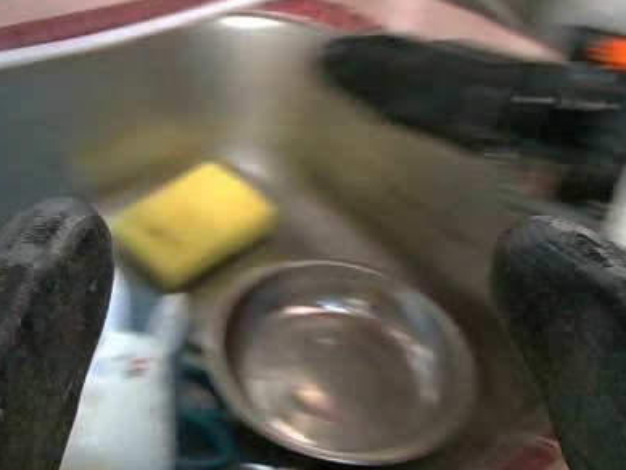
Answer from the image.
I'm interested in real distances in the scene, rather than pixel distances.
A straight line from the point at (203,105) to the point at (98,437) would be 23.7 centimeters long.
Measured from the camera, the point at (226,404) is 33.3 centimeters away.
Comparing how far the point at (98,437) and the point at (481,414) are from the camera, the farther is the point at (481,414).
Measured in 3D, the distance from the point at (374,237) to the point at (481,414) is 12.5 centimeters.
